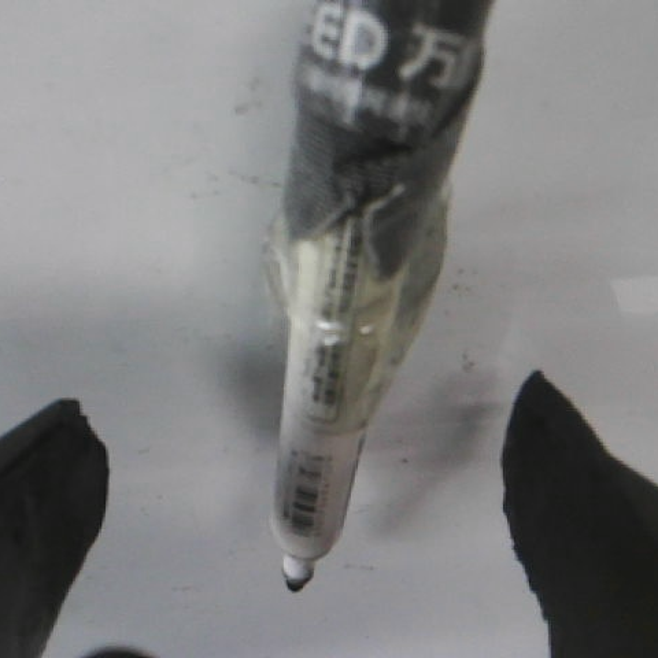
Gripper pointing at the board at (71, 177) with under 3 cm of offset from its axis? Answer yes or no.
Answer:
No
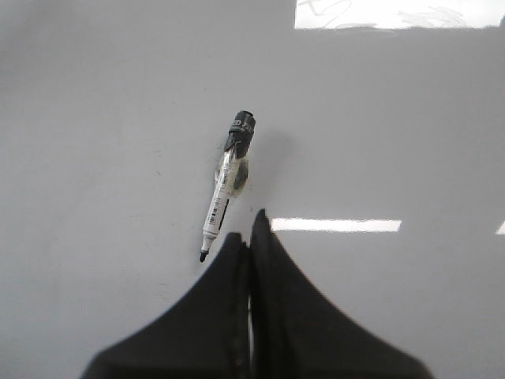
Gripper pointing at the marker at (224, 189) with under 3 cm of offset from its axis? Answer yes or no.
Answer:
No
